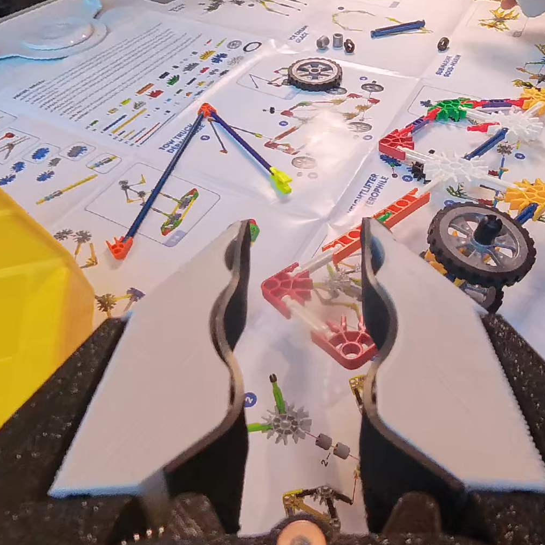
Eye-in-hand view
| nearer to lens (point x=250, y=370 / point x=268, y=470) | Point x=268, y=470. |
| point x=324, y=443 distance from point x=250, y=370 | 4.7 cm. |
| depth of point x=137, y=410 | 7.6 cm. |
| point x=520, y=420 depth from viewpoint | 6.9 cm. |
